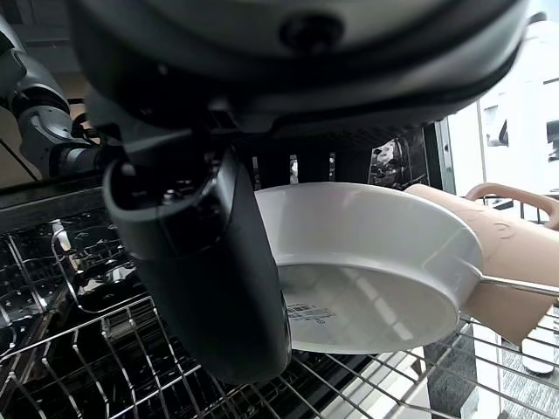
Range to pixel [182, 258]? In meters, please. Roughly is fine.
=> 0.06 metres
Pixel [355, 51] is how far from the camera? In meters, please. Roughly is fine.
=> 0.04 metres
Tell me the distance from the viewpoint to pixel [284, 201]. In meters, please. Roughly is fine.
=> 0.10 metres
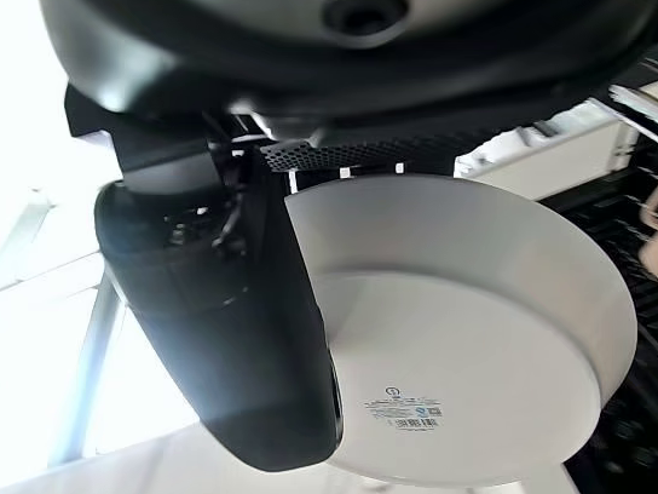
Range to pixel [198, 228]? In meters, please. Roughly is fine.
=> 0.06 metres
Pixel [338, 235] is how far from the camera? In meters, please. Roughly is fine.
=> 0.12 metres
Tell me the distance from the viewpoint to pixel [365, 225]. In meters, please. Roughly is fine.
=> 0.12 metres
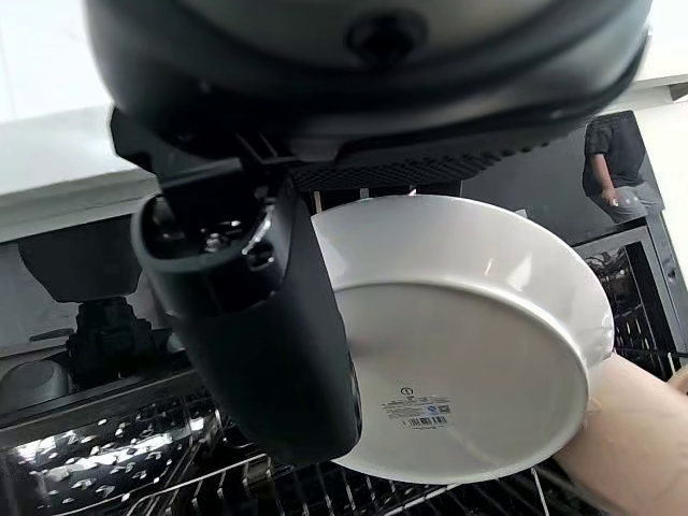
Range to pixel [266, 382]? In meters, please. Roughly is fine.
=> 0.07 metres
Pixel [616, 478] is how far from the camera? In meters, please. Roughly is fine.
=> 0.15 metres
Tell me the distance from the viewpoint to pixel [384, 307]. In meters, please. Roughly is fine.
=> 0.10 metres
